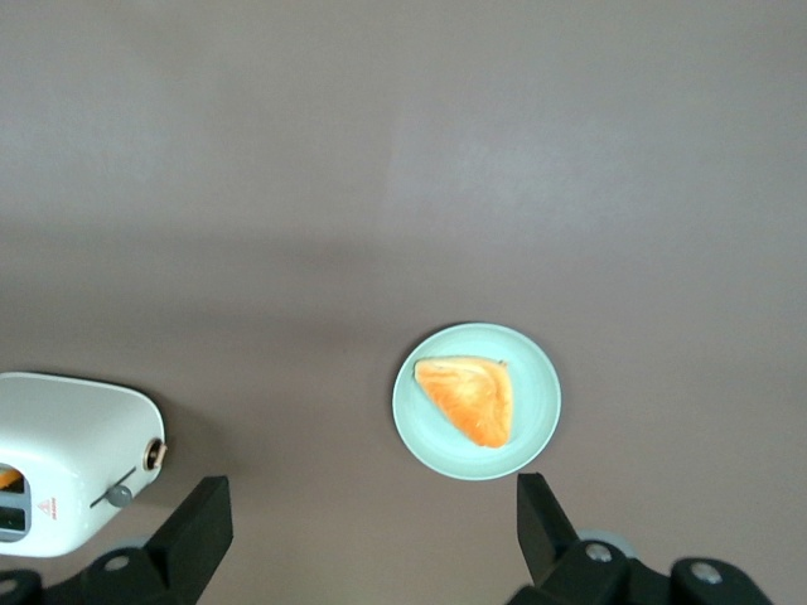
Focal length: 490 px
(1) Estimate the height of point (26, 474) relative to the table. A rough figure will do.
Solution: 0.16 metres
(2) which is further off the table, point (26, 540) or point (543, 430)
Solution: point (26, 540)
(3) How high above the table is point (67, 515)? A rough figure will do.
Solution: 0.16 metres
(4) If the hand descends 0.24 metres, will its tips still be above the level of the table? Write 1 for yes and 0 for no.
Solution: 1
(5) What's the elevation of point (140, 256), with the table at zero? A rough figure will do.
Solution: 0.00 metres
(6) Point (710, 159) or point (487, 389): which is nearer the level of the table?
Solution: point (710, 159)
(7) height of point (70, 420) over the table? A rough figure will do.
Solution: 0.10 metres
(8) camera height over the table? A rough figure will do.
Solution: 0.57 metres
